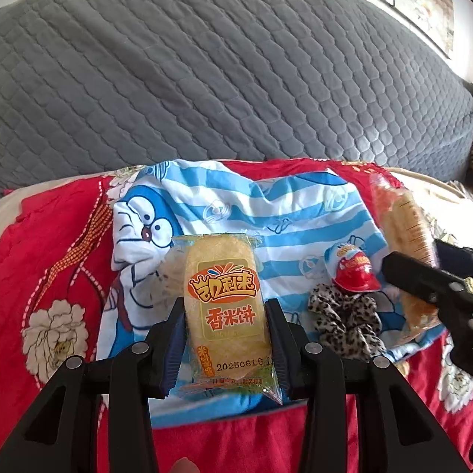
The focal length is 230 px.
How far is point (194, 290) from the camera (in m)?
0.11
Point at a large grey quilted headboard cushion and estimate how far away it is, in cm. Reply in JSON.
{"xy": [75, 81], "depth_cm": 29.2}
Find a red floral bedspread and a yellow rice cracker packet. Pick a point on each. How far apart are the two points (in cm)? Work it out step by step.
Red floral bedspread: pixel (38, 292), depth ≈ 18.6 cm
Yellow rice cracker packet: pixel (229, 337), depth ≈ 9.7 cm
Gap across the image ≈ 21.5 cm
Depth gap = 18.6 - 9.7 = 8.9 cm
Total distance = sqrt(gap across the image^2 + depth gap^2) = sqrt(21.5^2 + 8.9^2) = 23.3 cm
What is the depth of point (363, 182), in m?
0.38
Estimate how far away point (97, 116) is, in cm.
35.7
